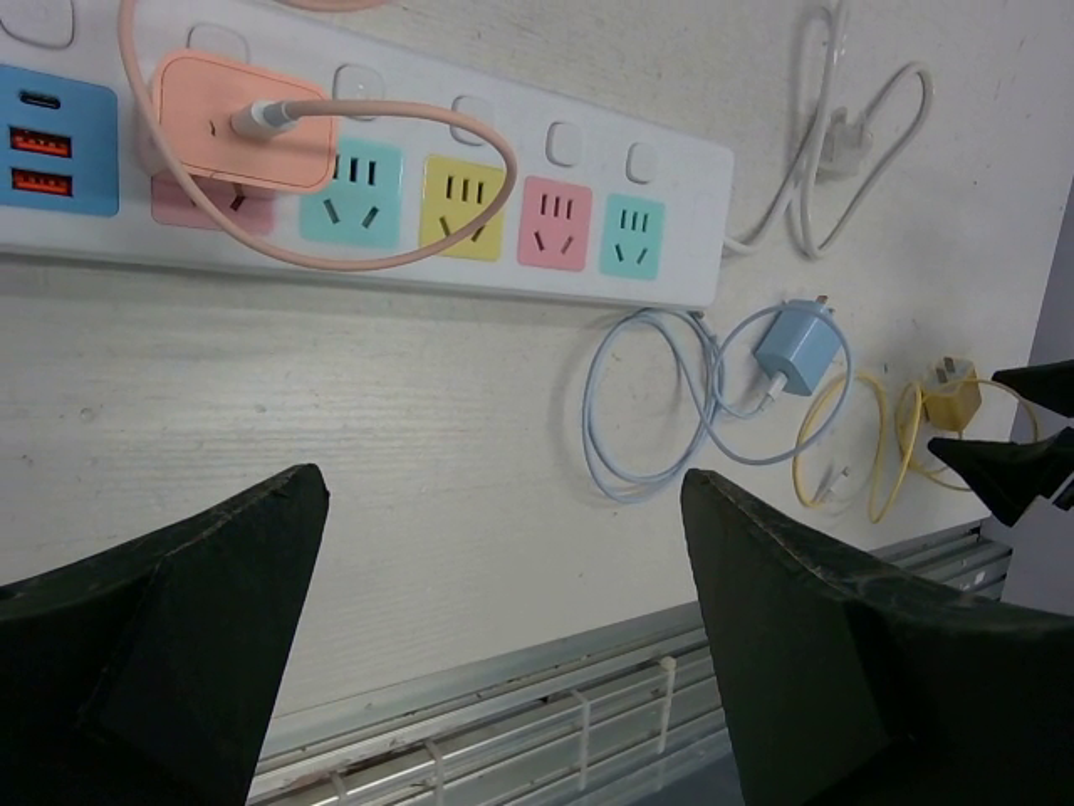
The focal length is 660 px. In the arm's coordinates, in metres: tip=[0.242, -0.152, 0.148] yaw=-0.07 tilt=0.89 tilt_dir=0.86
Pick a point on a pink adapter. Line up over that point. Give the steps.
Pink adapter: pixel (235, 121)
Where the gripper would land: (310, 394)
Error right in the image ≈ -0.038 m
Error up in the image ≈ 0.082 m
Image right, in the arm's axes = (cos(yaw), sin(yaw)) = (cos(-0.07), sin(-0.07)) = (0.998, -0.070)
Image up, in the arm's axes = (-sin(yaw), cos(yaw)) = (0.070, 0.998)
Move = error right × image right + error up × image up = -0.038 × (0.998, -0.070) + 0.082 × (0.070, 0.998) = (-0.032, 0.084) m
Goal = tip + move = (0.242, -0.152) + (-0.032, 0.084) = (0.210, -0.068) m
Distance to move = √((-0.032)² + 0.084²) = 0.090 m
Lined up already (within 0.02 m)? 0.090 ≥ 0.02, so no
